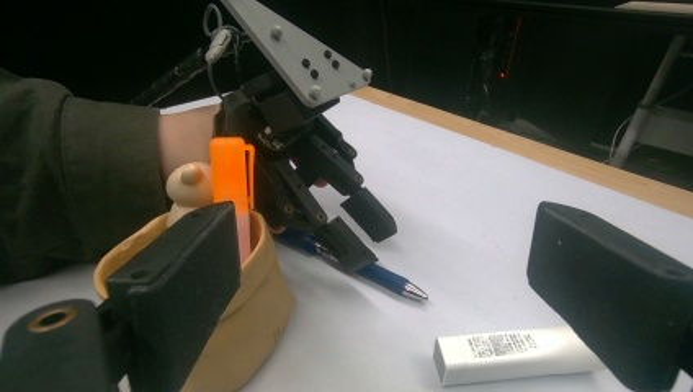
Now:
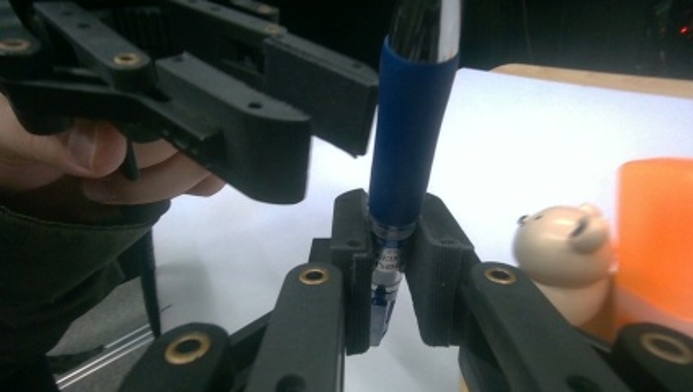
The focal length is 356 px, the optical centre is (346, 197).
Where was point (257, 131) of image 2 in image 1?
moved
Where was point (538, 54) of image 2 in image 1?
[394, 75]
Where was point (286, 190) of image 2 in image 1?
moved
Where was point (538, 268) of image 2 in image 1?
[171, 195]
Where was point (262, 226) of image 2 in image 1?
hidden
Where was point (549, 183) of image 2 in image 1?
hidden
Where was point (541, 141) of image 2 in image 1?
hidden
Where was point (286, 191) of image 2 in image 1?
moved
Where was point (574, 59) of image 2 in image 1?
[421, 84]
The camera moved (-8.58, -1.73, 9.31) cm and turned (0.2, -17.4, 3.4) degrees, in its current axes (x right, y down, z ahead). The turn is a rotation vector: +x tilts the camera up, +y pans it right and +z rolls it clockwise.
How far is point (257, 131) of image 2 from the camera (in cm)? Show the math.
Match in image 1: it moved, so can't triangulate
Depth ≈ 7.8 cm
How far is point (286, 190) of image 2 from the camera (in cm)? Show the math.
Match in image 1: it moved, so can't triangulate
Depth ≈ 8.7 cm
